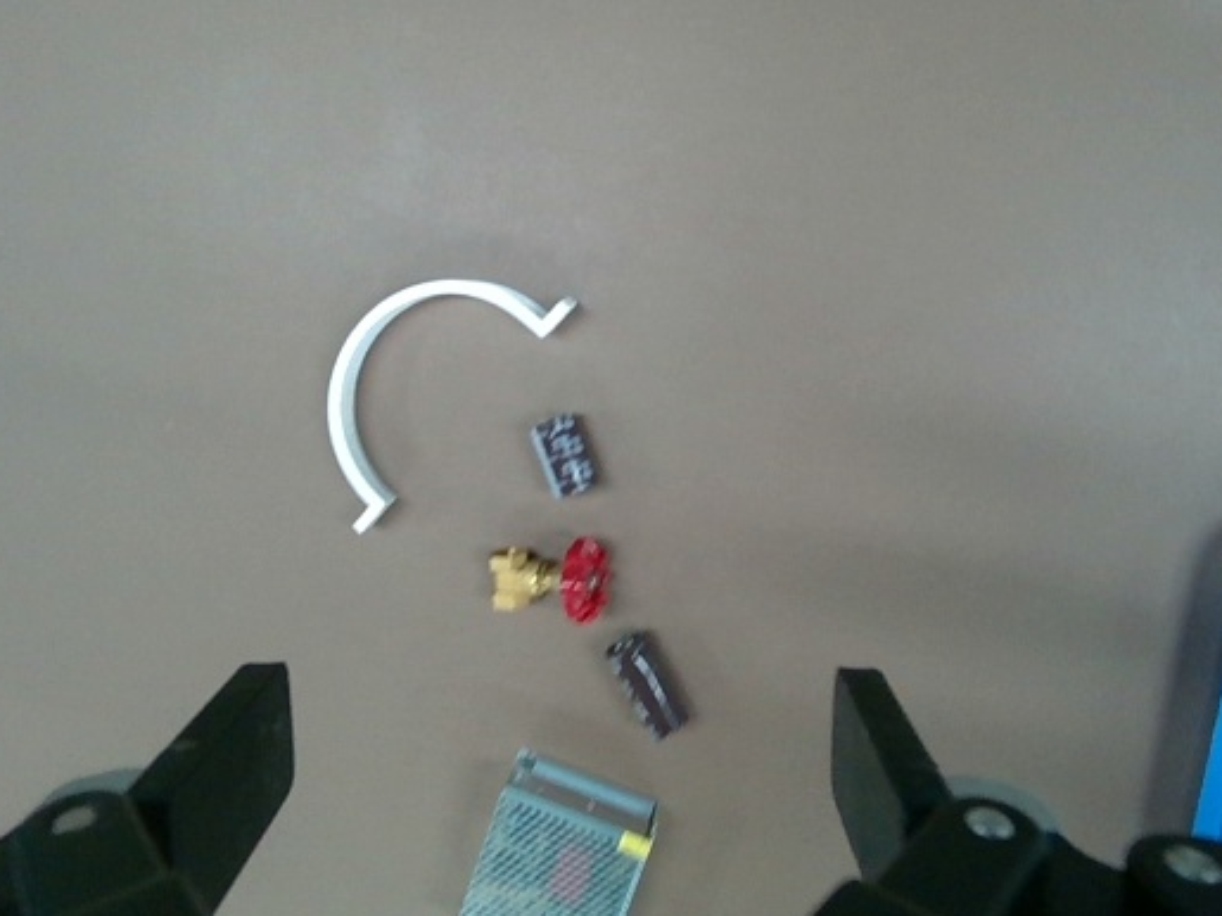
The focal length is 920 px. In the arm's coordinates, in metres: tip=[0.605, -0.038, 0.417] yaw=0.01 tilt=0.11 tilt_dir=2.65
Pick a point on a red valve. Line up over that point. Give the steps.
Red valve: at (589, 563)
Spot straight below the gripper: (670, 444)
Gap right in the picture ≈ -0.049 m
Gap up in the picture ≈ -0.069 m
Picture right, in the arm's axes = (cos(yaw), sin(yaw)) = (cos(0.01), sin(0.01)) = (1.000, 0.010)
Picture up, in the arm's axes = (-sin(yaw), cos(yaw)) = (-0.010, 1.000)
Move = gap right × picture right + gap up × picture up = -0.049 × (1.000, 0.010) + (-0.069) × (-0.010, 1.000) = (-0.048, -0.069) m
New position = tip + move = (0.605, -0.038) + (-0.048, -0.069) = (0.557, -0.107) m
Distance to move = √((-0.048)² + (-0.069)²) = 0.084 m
Lined up before the move (within 0.02 m)? 0.084 ≥ 0.02, so no
